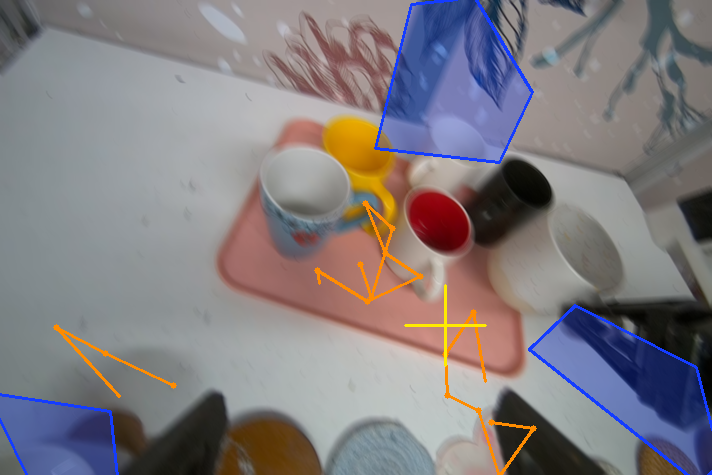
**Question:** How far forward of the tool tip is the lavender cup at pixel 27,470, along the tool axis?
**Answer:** 2.2 cm

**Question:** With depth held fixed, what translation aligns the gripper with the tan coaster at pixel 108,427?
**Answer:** left 19.4 cm, down 13.0 cm

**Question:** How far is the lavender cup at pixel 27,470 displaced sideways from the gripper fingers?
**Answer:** left 17.3 cm

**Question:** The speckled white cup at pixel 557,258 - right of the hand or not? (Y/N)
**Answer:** Y

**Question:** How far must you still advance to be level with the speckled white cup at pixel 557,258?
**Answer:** 15.9 cm

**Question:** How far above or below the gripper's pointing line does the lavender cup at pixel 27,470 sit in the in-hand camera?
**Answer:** down 7.8 cm

